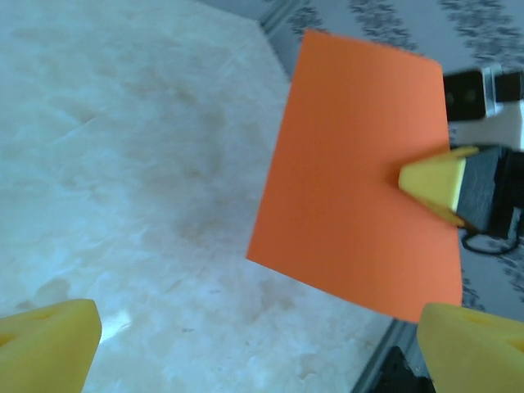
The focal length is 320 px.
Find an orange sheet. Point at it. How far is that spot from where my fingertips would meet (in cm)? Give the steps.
Where the fingertips would meet: at (259, 316), depth ≈ 9.4 cm
Orange sheet: at (337, 228), depth ≈ 20.8 cm
Forward = object depth − fingertip depth = 20.8 − 9.4 = 11.4 cm
Right of the fingertips ≈ 5.1 cm
Down from the fingertips ≈ -1.5 cm
Distance = √(forward² + right² + down²) = √(11.4² + 5.1² + (-1.5)²) = 12.6 cm
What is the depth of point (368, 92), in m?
0.210
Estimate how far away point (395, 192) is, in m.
0.209
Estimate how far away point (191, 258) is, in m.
0.363
